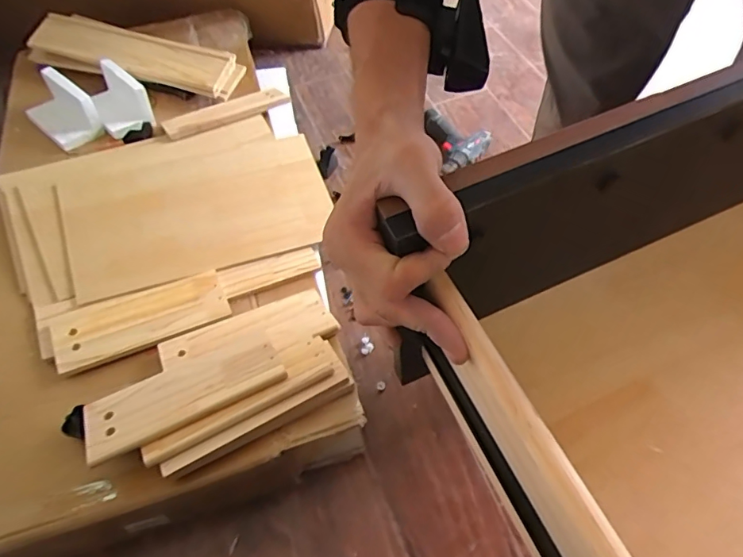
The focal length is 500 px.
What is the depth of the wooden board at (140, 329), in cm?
90.8
